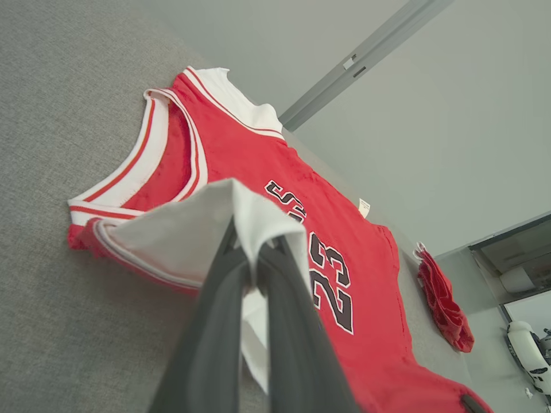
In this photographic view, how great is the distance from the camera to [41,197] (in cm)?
14.6

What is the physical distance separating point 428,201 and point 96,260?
1039 mm

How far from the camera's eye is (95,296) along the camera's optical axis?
14.9cm

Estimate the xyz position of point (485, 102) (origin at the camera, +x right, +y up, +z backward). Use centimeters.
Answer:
(52.6, 26.0, -73.4)

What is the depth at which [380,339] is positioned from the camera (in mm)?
340

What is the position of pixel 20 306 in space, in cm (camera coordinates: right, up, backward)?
(-12.5, -5.0, -12.3)

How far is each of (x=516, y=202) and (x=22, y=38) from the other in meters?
1.292

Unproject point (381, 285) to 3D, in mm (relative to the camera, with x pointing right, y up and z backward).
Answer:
(146, -111, -408)

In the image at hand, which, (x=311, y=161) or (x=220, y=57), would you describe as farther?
(x=220, y=57)

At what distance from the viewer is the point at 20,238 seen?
13.2cm

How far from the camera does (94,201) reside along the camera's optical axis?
167 millimetres

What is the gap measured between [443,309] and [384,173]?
1.611 feet

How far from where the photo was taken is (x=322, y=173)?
463 mm

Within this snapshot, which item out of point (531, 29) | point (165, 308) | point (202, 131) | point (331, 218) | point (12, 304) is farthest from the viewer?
point (531, 29)

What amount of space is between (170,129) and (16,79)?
114 millimetres

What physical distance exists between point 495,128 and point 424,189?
9.82 inches

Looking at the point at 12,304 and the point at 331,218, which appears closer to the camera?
the point at 12,304

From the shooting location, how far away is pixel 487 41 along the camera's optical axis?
0.626 m

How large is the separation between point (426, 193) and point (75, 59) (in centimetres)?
100.0

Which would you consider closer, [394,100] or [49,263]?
[49,263]

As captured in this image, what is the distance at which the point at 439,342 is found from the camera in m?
0.494

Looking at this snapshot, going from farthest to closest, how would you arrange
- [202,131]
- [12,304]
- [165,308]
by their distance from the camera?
[202,131] > [165,308] > [12,304]

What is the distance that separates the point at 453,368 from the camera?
0.486 m
